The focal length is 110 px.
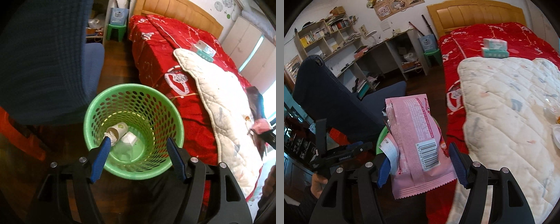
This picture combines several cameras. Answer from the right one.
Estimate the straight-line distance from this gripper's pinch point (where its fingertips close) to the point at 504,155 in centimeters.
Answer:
16.1

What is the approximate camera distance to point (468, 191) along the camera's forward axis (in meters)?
0.157

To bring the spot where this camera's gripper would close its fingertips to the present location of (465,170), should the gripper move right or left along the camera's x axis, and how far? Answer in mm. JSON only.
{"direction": "right", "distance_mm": 32}

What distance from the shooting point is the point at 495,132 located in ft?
0.595

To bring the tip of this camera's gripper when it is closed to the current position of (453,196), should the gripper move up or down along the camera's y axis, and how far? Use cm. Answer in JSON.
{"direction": "down", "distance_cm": 13.7}

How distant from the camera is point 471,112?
26.4 cm

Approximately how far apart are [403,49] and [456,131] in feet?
5.181

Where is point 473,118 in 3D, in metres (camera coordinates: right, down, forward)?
(0.129, 0.004, 0.245)

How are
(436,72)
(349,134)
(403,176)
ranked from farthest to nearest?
(436,72) → (349,134) → (403,176)

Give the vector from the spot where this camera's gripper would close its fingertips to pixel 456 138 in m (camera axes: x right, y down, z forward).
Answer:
(0.101, 0.028, 0.169)

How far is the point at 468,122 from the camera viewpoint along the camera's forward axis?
0.253m

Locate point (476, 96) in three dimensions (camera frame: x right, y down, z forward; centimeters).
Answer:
(15.5, -5.9, 27.1)

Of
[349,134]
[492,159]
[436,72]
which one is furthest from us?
[436,72]

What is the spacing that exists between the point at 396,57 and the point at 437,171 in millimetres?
1660

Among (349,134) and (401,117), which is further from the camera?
(349,134)

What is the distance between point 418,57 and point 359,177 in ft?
5.378

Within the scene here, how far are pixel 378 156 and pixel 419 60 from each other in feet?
5.246

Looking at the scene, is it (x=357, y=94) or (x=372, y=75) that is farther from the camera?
(x=372, y=75)

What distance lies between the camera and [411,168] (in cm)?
9.7

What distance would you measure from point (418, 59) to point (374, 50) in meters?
1.075

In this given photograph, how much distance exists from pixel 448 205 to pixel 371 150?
72.7 centimetres

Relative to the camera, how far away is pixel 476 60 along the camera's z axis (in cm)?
40.2

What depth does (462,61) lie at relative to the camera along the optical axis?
18.68 inches

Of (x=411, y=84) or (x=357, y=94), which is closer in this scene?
(x=357, y=94)

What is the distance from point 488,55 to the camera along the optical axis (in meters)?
0.409

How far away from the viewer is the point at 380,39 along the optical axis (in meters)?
1.461

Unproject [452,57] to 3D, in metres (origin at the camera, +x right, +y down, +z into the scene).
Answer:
(0.228, -0.441, 0.670)
